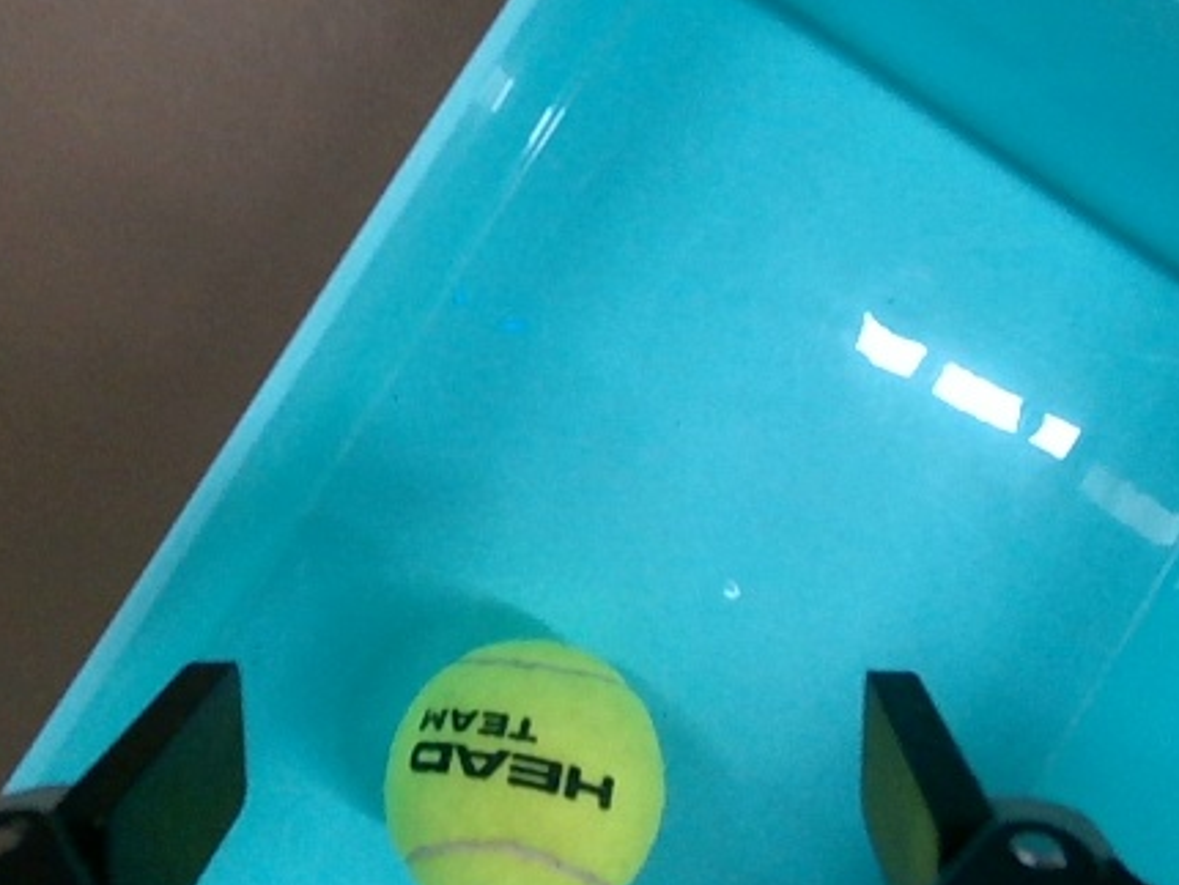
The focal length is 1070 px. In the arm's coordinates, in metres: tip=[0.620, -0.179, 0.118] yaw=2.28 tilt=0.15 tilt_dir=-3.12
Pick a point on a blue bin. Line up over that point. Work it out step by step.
Blue bin: at (952, 165)
Spot straight below the gripper: (545, 531)
Gap right in the picture ≈ 0.114 m
Gap up in the picture ≈ 0.097 m
Picture right, in the arm's axes = (cos(yaw), sin(yaw)) = (cos(2.28), sin(2.28)) = (-0.651, 0.759)
Picture up, in the arm's axes = (-sin(yaw), cos(yaw)) = (-0.759, -0.651)
Move = gap right · picture right + gap up · picture up = 0.114 · (-0.651, 0.759) + 0.097 · (-0.759, -0.651) = (-0.148, 0.023) m
Goal = tip + move = (0.620, -0.179) + (-0.148, 0.023) = (0.472, -0.156) m
Length of the move = √((-0.148)² + 0.023²) = 0.150 m
Lined up to begin with (within 0.02 m)? 0.150 ≥ 0.02, so no
